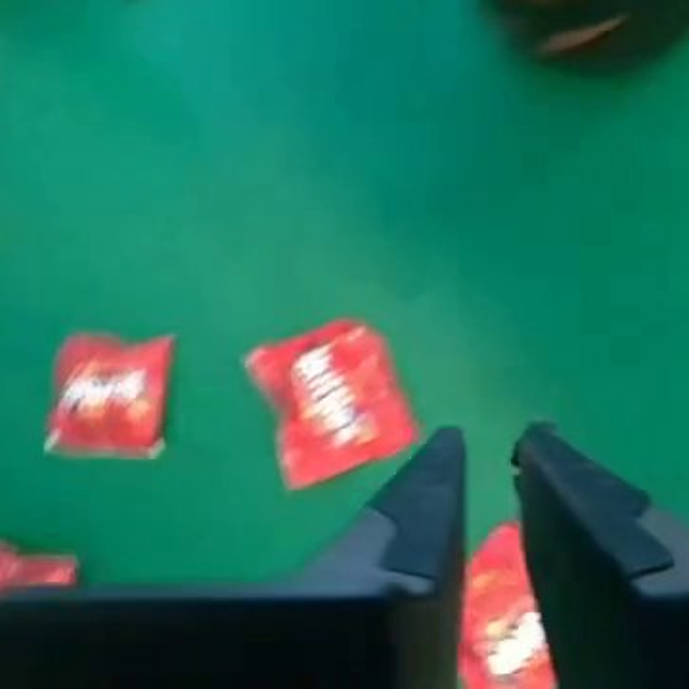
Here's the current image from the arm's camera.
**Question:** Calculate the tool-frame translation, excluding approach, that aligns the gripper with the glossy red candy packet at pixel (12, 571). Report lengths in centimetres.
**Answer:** left: 26.7, down: 20.3

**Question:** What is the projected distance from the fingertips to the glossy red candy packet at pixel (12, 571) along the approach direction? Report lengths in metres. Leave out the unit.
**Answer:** 0.204

